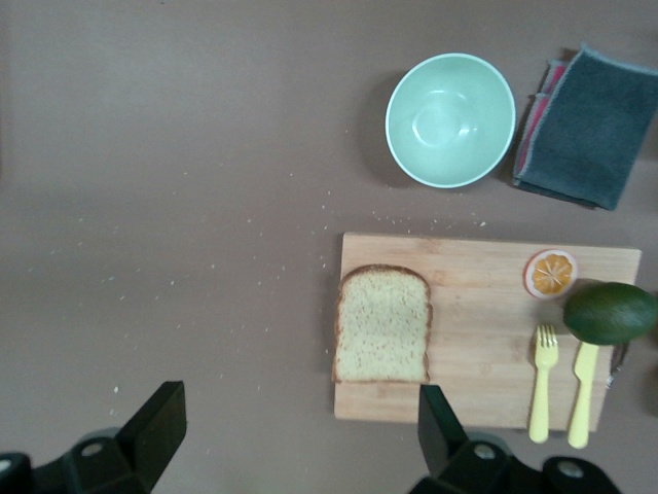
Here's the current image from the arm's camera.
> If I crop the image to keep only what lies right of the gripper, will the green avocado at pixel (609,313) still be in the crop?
yes
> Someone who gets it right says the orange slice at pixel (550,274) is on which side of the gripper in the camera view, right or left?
right
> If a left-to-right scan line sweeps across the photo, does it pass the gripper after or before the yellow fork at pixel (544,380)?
before
